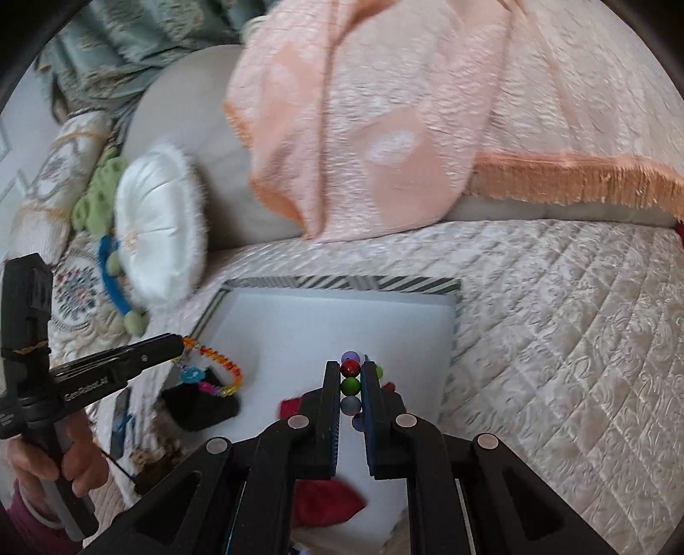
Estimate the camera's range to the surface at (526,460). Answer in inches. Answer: 4.9 inches
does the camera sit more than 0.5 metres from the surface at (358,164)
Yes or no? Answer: No
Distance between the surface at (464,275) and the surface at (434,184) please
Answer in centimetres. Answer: 10.4 centimetres
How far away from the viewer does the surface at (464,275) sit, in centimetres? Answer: 24.7 centimetres
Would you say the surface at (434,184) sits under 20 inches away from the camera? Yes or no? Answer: Yes
